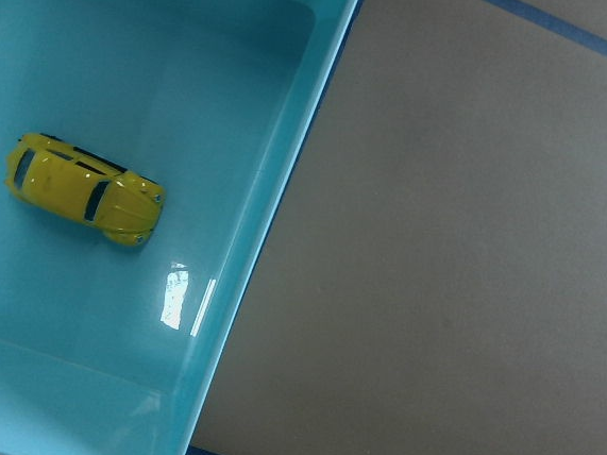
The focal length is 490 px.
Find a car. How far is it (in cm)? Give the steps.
Location: (57, 177)
Opposite edges: (9, 155), (156, 221)
Size in pixels = √((156 − 9)² + (221 − 155)²) = 161 px
Real size ≈ 10.5 cm
Distance = focal length × real size ÷ size in pixels = 490 × 10.5 ÷ 161 = 32.0 cm
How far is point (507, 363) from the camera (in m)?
0.391
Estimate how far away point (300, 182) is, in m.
0.366
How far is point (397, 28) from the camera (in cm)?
35.5
